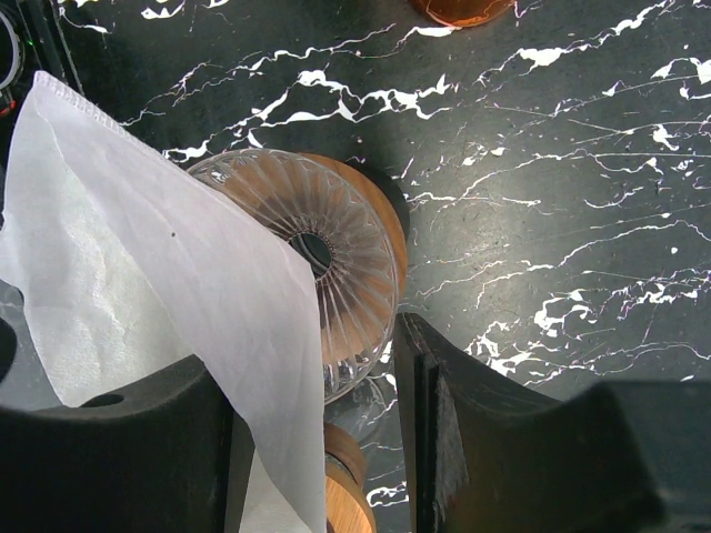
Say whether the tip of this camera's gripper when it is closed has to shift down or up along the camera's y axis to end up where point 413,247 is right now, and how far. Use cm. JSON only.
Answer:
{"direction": "up", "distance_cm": 3.5}

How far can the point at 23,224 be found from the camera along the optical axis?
10.3cm

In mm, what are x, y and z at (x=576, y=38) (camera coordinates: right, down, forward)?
(150, -158, 294)

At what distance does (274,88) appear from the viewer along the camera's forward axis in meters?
0.33

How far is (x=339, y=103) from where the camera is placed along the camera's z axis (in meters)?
0.32

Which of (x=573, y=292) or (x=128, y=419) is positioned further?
(x=573, y=292)

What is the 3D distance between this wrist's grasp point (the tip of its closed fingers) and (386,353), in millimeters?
221

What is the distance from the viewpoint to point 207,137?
1.125ft

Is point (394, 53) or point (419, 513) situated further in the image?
point (394, 53)

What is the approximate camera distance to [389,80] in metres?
0.32

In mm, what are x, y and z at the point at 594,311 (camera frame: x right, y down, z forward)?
(182, 31, 332)

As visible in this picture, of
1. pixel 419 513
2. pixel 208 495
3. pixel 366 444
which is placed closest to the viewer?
pixel 208 495

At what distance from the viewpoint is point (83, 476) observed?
47mm

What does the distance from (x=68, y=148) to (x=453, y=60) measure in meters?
0.27

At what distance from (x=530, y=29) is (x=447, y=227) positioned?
0.480 feet

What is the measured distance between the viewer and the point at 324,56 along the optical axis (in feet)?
1.04

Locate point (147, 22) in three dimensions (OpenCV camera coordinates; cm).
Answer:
(-16.0, -18.9, 33.0)

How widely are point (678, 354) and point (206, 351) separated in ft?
1.20

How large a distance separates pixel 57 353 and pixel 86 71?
0.33 meters

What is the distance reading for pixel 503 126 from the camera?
312 mm

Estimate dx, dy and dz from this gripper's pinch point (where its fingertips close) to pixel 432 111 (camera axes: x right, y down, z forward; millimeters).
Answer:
(64, -132, 167)

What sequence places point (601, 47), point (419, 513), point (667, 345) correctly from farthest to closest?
1. point (667, 345)
2. point (601, 47)
3. point (419, 513)

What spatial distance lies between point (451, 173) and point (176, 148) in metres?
0.22

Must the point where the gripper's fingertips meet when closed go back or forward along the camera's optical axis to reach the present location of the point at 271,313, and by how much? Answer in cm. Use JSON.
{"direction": "back", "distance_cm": 3.0}

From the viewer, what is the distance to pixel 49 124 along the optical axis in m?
0.10

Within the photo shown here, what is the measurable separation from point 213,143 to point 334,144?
0.10 m

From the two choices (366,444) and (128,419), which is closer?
(128,419)
